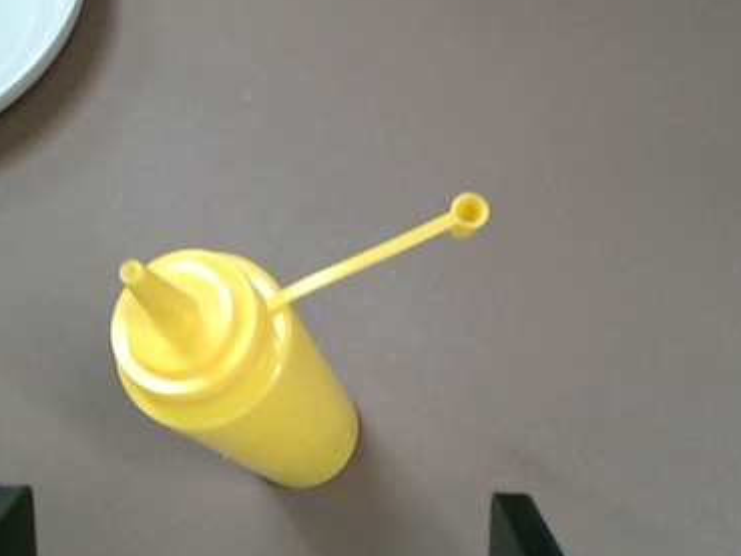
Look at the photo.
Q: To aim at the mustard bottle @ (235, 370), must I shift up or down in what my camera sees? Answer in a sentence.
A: Go up to aim at the mustard bottle @ (235, 370).
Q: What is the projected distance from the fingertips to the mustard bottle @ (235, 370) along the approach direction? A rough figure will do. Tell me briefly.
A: 23 mm or so.
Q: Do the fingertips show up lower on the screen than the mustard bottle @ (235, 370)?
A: Yes.
